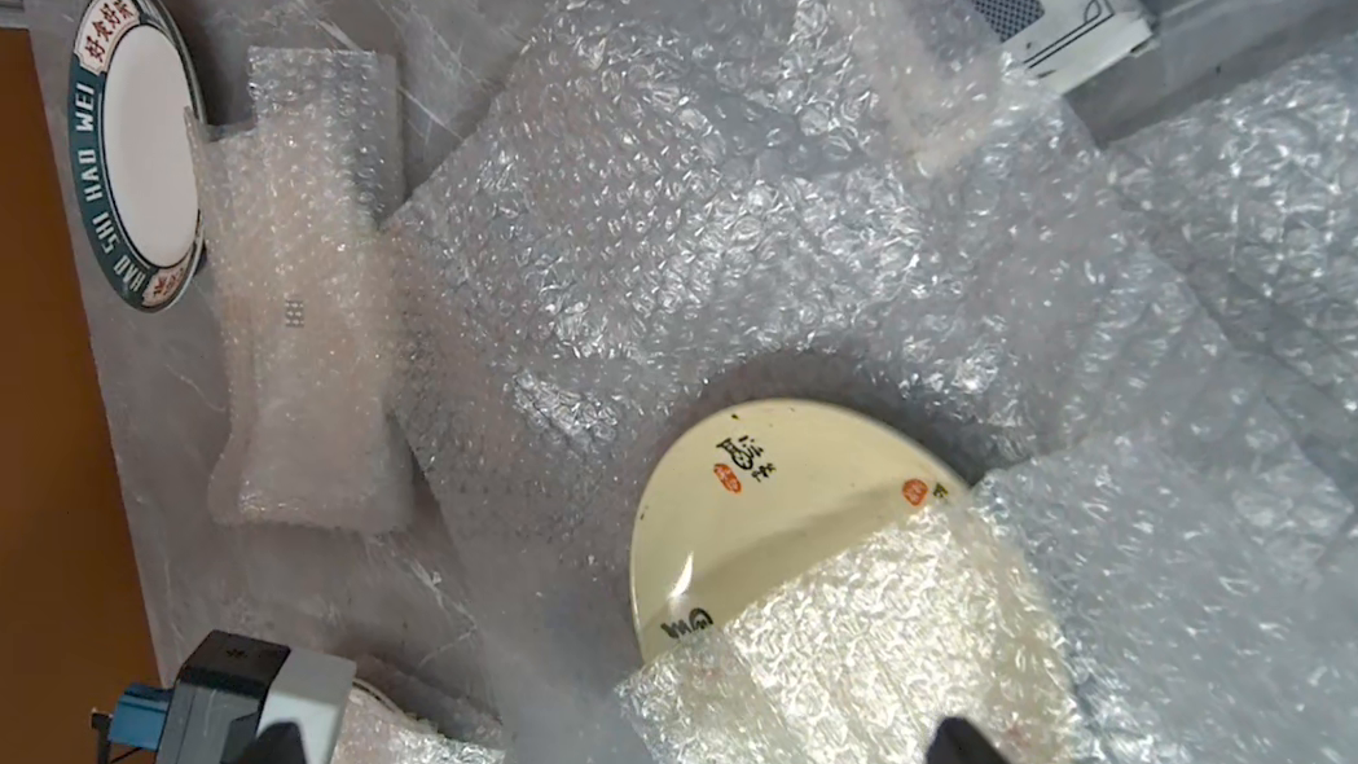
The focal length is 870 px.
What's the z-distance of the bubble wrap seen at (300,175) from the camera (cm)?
Approximately 40.9 cm.
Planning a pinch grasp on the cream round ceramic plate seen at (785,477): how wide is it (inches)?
Probably around 2.4 in.
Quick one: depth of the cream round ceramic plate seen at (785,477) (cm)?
The depth is 30.3 cm.
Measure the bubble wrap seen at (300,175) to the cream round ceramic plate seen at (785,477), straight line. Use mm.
Roughly 256 mm.
